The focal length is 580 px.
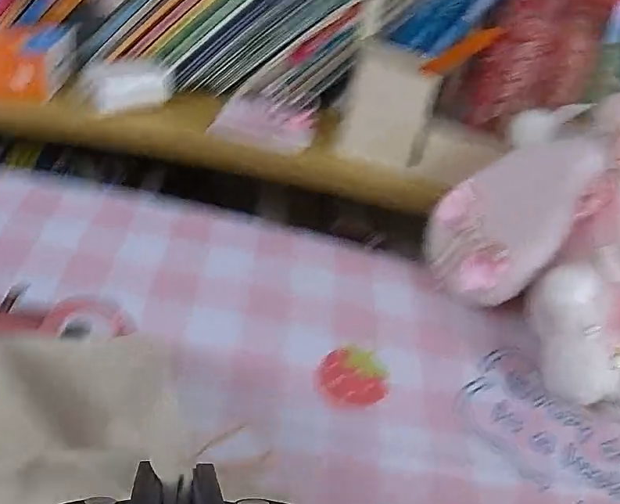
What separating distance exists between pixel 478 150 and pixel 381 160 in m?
0.064

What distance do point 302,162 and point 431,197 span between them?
8.4 centimetres

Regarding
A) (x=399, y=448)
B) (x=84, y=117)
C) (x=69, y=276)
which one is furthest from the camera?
(x=84, y=117)

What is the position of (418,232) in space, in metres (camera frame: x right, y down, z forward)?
(0.073, -0.014, 0.388)

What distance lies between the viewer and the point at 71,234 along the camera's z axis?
31.4cm

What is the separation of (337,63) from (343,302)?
16.7 centimetres

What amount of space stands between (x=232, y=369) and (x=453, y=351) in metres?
0.126

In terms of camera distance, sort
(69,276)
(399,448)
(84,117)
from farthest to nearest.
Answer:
(84,117) > (69,276) > (399,448)

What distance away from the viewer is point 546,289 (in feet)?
0.998

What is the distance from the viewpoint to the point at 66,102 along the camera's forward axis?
361 millimetres

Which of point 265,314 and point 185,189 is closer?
point 265,314

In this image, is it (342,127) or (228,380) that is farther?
(342,127)

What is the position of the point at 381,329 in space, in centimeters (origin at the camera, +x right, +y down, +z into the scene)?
(3.9, 4.0, 31.3)

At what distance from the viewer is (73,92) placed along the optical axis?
368 mm

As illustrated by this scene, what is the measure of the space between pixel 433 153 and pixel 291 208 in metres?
0.101

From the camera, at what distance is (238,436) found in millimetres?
239

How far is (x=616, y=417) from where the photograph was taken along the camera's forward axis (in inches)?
12.06

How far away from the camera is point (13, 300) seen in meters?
0.265

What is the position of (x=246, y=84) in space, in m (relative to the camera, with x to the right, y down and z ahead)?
(-0.040, -0.117, 0.395)

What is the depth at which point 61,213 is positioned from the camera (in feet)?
1.068

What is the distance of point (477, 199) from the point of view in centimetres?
32.7

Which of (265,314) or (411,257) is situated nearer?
(265,314)

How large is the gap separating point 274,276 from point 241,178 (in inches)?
3.18
